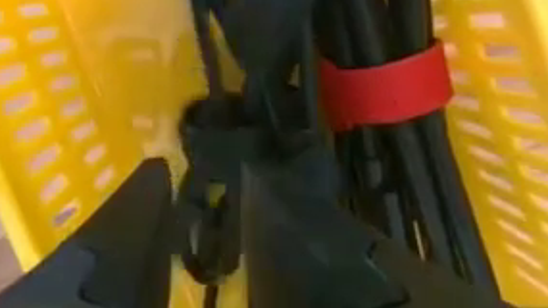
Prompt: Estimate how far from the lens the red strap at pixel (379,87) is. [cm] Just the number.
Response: 13.3

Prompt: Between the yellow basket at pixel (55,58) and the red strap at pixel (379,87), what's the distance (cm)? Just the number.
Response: 8.2

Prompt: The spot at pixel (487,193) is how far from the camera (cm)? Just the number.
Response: 16.9

